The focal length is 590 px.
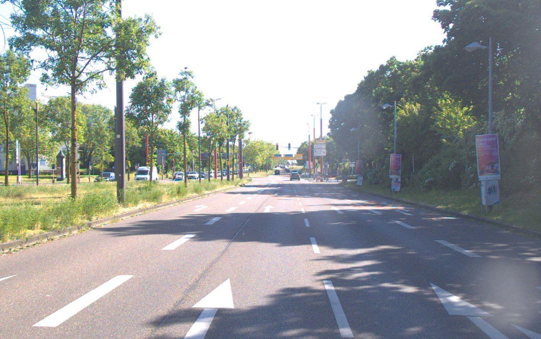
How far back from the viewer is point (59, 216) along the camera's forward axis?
47.5 ft

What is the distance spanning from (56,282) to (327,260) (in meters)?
4.66

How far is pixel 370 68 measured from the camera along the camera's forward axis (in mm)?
56786

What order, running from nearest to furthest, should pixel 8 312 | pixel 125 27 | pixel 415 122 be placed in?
pixel 8 312, pixel 125 27, pixel 415 122

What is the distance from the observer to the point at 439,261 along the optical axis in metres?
10.4

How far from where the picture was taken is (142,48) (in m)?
17.3

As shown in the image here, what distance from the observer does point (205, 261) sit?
33.1 ft

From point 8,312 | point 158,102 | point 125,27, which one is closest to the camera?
point 8,312

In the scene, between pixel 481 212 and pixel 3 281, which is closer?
pixel 3 281

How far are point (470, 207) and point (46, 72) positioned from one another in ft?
54.6

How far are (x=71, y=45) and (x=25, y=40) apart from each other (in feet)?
4.86

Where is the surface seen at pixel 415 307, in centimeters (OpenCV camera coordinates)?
(165, 150, 677)

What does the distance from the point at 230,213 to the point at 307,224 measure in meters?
4.92

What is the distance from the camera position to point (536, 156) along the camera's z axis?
85.5 feet

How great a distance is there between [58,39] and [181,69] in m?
20.5

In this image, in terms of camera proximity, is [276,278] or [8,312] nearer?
[8,312]

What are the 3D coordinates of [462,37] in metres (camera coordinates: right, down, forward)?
(7.57, -4.98, 23.49)

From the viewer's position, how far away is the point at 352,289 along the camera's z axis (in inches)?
306

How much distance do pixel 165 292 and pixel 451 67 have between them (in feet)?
66.1

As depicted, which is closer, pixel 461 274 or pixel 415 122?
pixel 461 274

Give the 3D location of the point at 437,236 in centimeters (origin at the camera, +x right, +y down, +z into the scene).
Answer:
(409, 156, 1454)

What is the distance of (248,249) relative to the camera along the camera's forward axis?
457 inches

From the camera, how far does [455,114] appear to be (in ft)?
118
